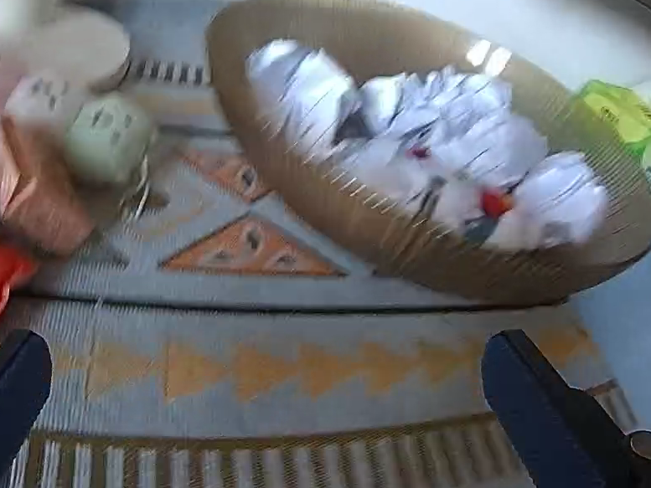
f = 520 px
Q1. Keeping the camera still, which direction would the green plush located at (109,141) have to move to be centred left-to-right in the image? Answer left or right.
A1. right

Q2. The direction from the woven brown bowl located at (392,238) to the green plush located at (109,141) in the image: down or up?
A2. up

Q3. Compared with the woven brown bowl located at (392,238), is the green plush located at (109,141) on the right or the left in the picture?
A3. left

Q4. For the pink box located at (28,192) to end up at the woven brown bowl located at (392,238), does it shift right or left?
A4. right

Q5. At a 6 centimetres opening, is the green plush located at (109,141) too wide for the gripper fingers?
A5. No.

